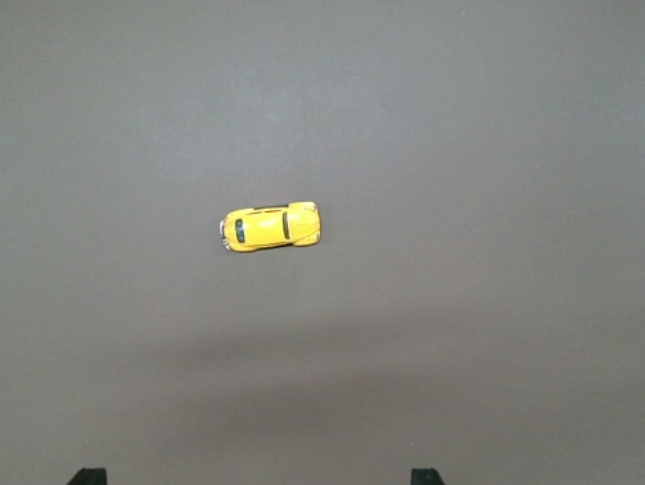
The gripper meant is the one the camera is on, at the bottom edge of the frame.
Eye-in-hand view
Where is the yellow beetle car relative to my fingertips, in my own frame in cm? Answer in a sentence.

The hand-frame displacement from the fingertips to the yellow beetle car is 0.7 centimetres to the right, 9.0 centimetres up and 40.4 centimetres forward.

